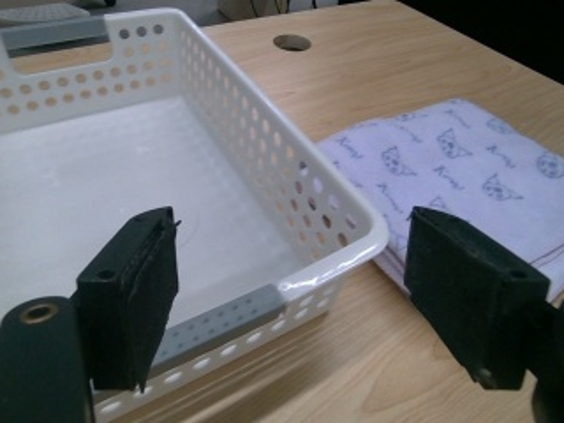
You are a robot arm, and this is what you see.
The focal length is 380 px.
### Work out which of the basket @ x=323, y=265 and the spot at pixel x=138, y=333 is closer to the camera.
spot at pixel x=138, y=333

### How far off is the spot at pixel x=270, y=242 from whoever took this picture? I need it in centimeters. No need to be exact. Digits only.
27

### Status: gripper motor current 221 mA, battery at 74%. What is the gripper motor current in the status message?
221 mA

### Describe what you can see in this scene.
A plastic basket with rows of holes in its sides sits on a wooden table, and it looks empty. To its right lies a folded cloth printed with small cartoon drawings. Two dark gripper fingers reach in from the bottom of the view.

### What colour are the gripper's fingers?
Black

### Give me the range from the camera to the spot at pixel x=390, y=97. I need it in centimeters. No need to be exact. Digits only.
42

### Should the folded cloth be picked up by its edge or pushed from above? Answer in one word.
Edge

